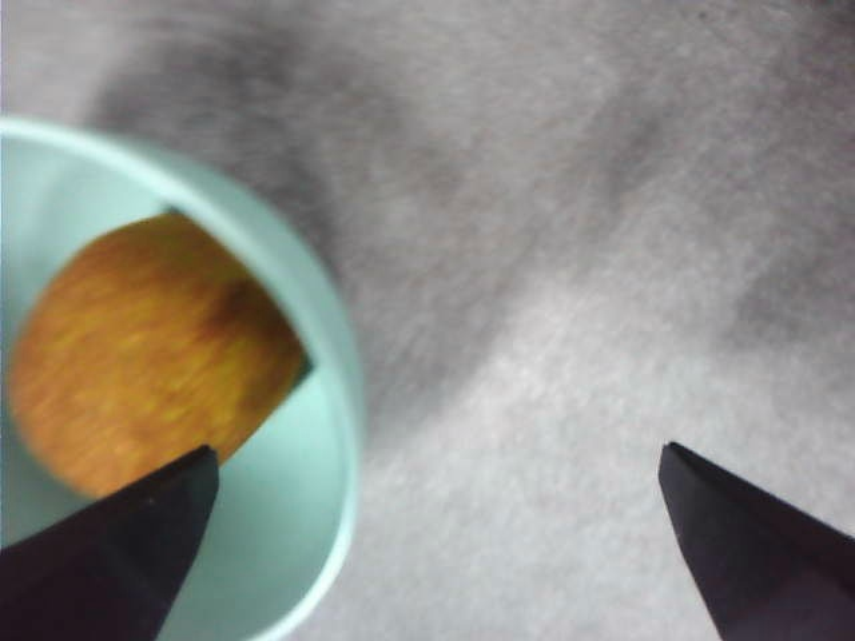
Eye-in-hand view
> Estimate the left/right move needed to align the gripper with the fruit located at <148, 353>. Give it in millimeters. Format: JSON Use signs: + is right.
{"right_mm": -59}
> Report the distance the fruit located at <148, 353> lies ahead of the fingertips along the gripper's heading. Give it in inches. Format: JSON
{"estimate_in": 0.3}
